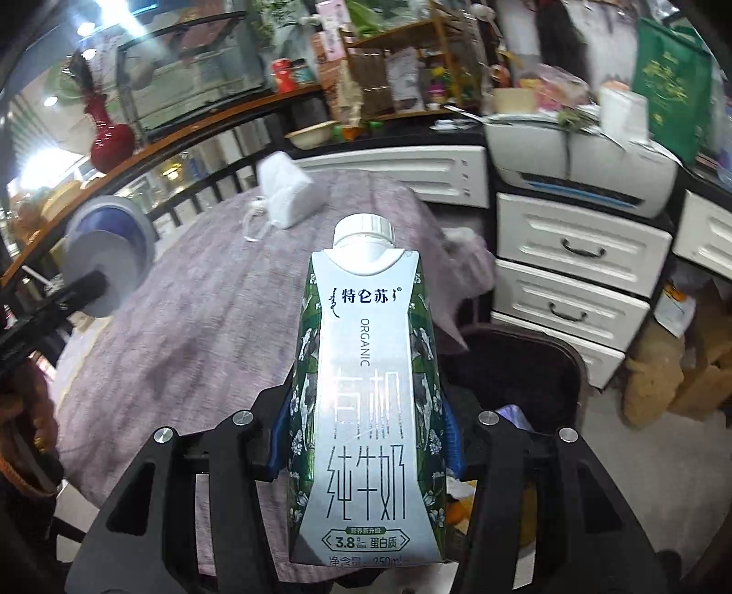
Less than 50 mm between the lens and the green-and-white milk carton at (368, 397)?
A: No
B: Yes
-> A
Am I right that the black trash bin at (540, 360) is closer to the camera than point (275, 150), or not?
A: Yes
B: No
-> A
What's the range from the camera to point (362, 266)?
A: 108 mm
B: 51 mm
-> A
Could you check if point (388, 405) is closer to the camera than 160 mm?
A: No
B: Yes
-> B
